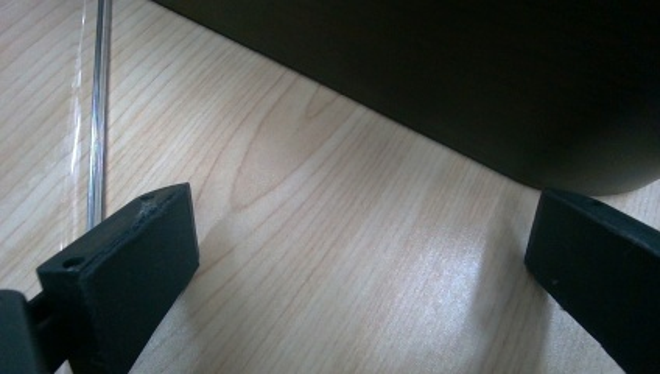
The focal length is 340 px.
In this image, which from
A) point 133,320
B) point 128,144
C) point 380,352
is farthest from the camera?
point 128,144

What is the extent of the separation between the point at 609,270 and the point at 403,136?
0.214 feet

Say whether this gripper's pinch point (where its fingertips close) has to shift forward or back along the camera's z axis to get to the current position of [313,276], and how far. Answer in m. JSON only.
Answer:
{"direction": "back", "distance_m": 0.020}

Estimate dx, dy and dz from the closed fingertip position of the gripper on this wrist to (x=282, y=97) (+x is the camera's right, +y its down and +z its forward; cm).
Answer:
(-2.6, -3.9, 0.5)

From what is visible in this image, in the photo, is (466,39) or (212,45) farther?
(212,45)

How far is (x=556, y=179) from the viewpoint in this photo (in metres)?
0.095

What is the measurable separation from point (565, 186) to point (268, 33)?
104mm

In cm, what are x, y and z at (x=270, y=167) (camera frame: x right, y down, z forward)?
(-1.9, -0.6, 10.7)

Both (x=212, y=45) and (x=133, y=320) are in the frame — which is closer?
(x=133, y=320)

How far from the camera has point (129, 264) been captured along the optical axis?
6.0 cm

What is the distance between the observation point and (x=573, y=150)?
83 mm

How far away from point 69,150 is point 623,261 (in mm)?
149

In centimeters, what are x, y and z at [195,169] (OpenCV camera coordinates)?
(-4.3, -0.6, 10.7)

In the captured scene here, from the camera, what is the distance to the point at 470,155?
105 millimetres

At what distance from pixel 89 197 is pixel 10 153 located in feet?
0.110

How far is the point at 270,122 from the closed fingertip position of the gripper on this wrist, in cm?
4.2

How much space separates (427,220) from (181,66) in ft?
0.338

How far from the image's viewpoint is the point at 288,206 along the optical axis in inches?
4.00

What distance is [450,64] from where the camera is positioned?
83 mm

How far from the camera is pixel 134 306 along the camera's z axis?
62 mm

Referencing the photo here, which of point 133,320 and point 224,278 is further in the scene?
point 224,278

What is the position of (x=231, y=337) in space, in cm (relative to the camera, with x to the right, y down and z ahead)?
(-2.5, 3.8, 8.6)

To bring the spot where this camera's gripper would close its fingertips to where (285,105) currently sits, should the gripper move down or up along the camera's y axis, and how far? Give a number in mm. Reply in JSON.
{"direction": "up", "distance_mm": 36}

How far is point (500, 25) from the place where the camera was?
0.069m

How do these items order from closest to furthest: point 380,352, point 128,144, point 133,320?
point 133,320 < point 380,352 < point 128,144

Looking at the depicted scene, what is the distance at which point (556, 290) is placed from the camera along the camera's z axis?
0.251 ft

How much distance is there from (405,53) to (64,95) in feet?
0.385
